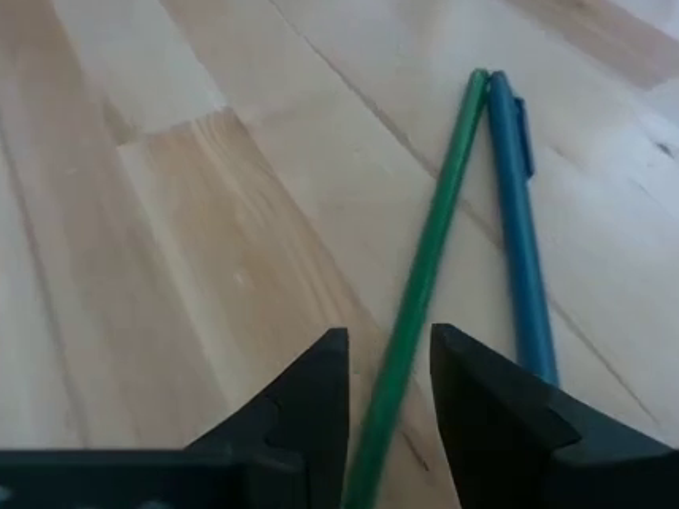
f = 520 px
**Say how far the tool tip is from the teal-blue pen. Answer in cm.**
Around 10.4 cm

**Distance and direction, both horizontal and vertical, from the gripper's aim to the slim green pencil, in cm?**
Right: 0.5 cm / down: 1.3 cm

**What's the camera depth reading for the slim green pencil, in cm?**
Around 13.2 cm

